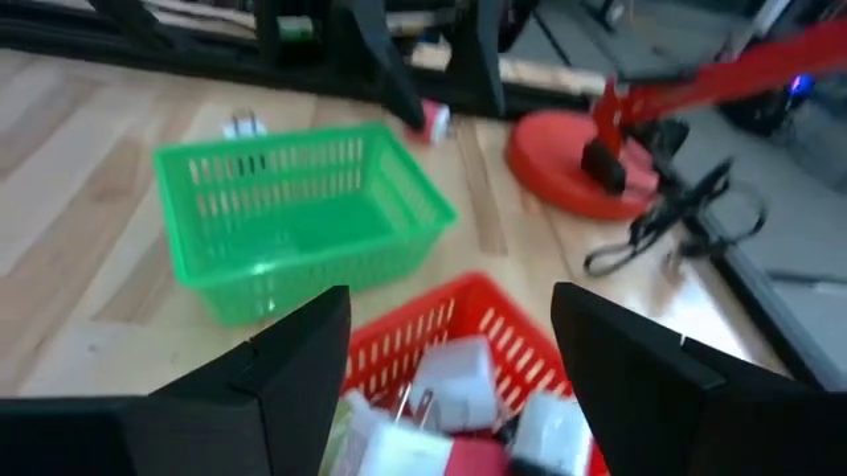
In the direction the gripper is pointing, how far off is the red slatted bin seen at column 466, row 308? Approximately 4.4 inches
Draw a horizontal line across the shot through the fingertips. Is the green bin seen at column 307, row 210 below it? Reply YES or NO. NO
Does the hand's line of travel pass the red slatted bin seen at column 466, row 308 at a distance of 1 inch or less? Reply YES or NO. NO
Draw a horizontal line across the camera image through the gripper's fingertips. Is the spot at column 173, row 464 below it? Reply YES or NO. YES
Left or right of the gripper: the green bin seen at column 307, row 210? Left
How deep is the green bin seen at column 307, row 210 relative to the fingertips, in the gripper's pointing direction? Approximately 8.1 inches
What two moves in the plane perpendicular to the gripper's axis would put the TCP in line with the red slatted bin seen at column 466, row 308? Right: 0.5 inches, down: 2.5 inches
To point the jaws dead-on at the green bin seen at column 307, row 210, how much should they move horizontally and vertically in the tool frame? Left: 3.8 inches, down: 1.4 inches
